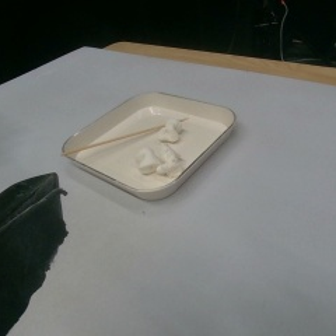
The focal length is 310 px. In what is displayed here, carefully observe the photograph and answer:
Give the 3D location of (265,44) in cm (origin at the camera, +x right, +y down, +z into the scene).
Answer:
(55.1, -70.3, 170.0)

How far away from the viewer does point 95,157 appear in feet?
1.097

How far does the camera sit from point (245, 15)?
1517 mm

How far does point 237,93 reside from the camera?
40.0cm

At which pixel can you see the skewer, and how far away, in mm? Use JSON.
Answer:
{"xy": [115, 139], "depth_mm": 347}

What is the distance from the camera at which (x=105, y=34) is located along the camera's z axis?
1143 millimetres

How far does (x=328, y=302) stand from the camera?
0.178 meters

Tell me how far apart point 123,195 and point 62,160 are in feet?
0.340

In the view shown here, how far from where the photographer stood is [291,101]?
0.361 meters

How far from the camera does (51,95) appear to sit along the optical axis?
19.35 inches

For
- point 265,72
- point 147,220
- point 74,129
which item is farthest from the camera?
point 265,72

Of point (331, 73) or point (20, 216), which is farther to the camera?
point (331, 73)

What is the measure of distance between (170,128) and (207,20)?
130.4 cm

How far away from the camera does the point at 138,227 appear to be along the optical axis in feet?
0.819

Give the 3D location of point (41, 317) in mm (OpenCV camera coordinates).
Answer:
(-84, 99, 204)

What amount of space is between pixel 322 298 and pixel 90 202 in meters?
0.200

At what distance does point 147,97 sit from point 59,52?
0.769 metres

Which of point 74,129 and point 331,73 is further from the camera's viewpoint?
point 331,73
